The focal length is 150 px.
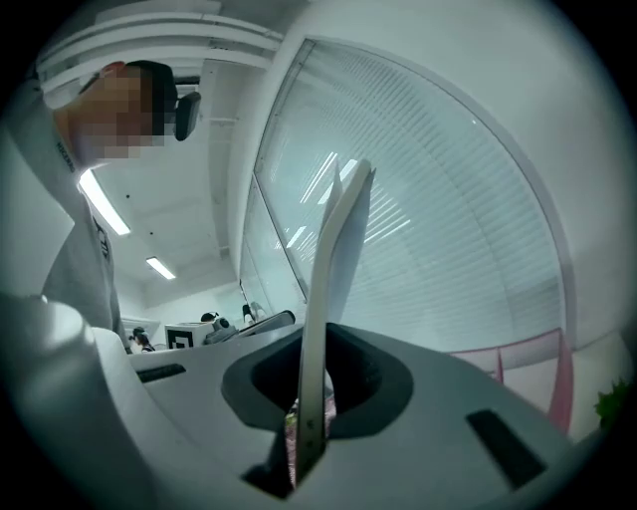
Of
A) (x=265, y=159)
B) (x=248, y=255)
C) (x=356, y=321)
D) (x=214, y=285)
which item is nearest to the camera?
(x=356, y=321)

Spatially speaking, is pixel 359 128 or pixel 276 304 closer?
pixel 359 128

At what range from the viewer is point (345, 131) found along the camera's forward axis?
46.9cm

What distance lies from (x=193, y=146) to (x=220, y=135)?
378 mm

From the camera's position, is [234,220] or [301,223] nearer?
[301,223]

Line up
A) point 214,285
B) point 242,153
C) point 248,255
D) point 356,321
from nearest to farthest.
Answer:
point 356,321
point 242,153
point 248,255
point 214,285

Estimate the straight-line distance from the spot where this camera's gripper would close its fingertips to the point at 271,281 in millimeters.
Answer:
1396

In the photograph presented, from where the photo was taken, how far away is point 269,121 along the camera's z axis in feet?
2.67

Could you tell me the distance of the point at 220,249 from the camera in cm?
377.9

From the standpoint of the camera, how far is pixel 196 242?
3.02m

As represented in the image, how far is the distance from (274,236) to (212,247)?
3420 millimetres

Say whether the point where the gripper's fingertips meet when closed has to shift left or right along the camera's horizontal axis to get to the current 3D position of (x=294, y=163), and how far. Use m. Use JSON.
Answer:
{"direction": "left", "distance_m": 0.125}

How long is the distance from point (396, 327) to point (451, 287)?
0.25 m

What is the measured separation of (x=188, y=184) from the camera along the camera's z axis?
5.754 feet

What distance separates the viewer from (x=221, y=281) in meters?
4.07

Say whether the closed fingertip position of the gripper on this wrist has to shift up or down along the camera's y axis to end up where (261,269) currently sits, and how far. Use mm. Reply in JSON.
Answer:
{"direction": "down", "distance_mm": 142}

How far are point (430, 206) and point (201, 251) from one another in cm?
458.9

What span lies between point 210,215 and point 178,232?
84.0 centimetres

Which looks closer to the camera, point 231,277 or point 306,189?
point 306,189

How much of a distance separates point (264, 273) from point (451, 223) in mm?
1566

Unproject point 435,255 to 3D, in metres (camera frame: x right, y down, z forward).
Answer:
(0.321, 0.010, 0.351)

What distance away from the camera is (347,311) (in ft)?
2.20

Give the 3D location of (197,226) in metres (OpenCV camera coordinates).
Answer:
(-2.502, -0.526, 2.621)

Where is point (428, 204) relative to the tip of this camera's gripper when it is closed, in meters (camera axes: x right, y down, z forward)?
(0.300, -0.178, 0.230)

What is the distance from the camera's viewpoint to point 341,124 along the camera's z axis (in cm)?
47.1

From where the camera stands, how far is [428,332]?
393 millimetres

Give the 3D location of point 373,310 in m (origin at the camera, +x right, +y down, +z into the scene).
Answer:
(0.222, 0.233, 0.557)
